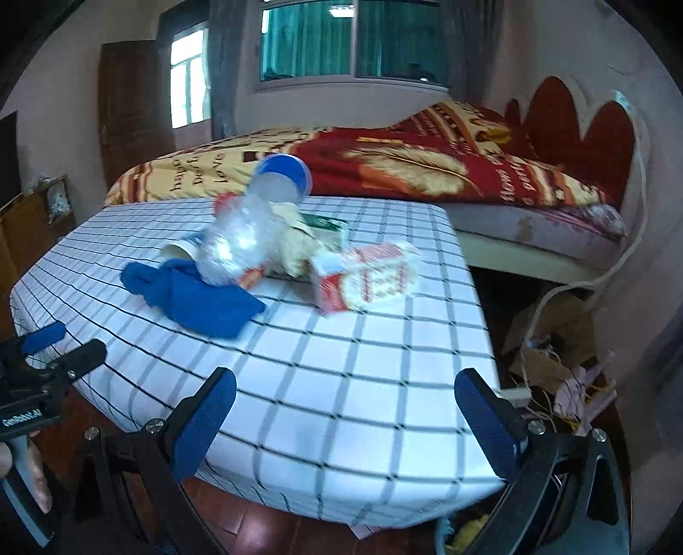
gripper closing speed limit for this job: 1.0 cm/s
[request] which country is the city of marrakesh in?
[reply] morocco
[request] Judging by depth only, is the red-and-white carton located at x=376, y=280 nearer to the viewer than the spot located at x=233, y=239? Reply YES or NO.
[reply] NO
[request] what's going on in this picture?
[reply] a gripper faces a checkered surface with a small pile of mixed items on it, in a bedroom with a window behind.
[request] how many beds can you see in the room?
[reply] there is one bed.
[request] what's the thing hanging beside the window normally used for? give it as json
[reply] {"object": "curtain", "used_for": "blocking light and giving privacy"}
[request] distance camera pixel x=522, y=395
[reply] 21.8 in
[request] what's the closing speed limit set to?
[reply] 1.0 cm/s
